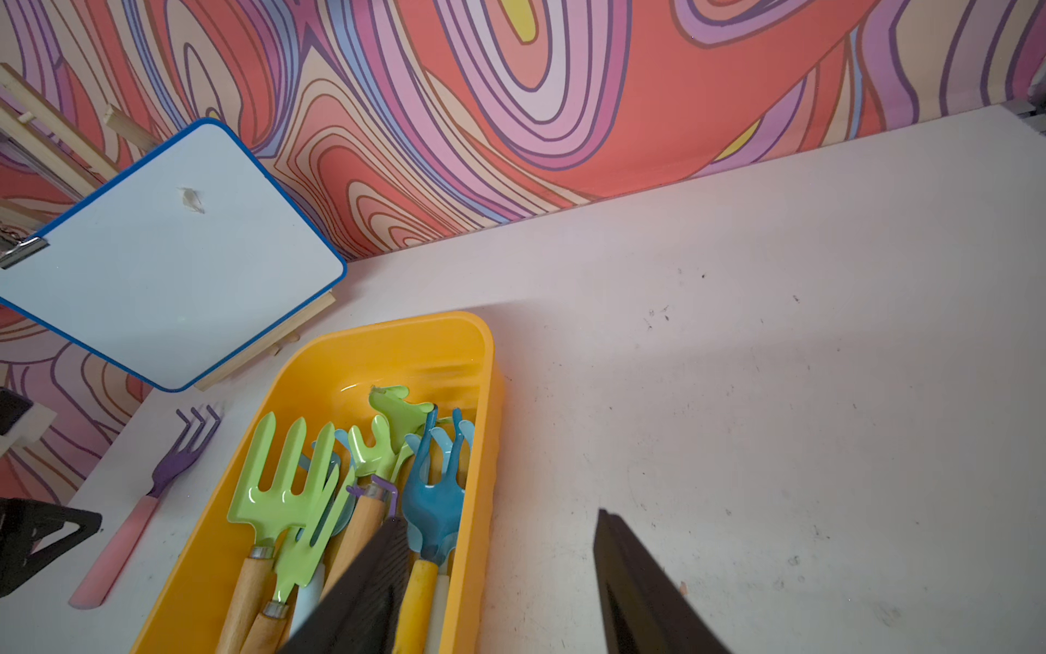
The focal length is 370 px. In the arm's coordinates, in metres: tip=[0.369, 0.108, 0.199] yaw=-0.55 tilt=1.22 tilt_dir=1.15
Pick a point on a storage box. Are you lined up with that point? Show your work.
Storage box: pixel (481, 481)
Where the gripper would land if lowered straight down: (610, 622)
Offset right in the image ≈ -0.068 m
Offset up in the image ≈ 0.069 m
Image right, in the arm's axes = (cos(yaw), sin(yaw)) = (cos(-0.55), sin(-0.55)) = (0.853, -0.523)
Image up, in the arm's axes = (-sin(yaw), cos(yaw)) = (0.523, 0.853)
Move = offset right × image right + offset up × image up = -0.068 × (0.853, -0.523) + 0.069 × (0.523, 0.853) = (-0.022, 0.094) m
Target = tip + move = (0.369, 0.108) + (-0.022, 0.094) = (0.347, 0.202) m
Distance to move = √((-0.022)² + 0.094²) = 0.097 m
Lined up (within 0.02 m)? 0.097 ≥ 0.02, so no
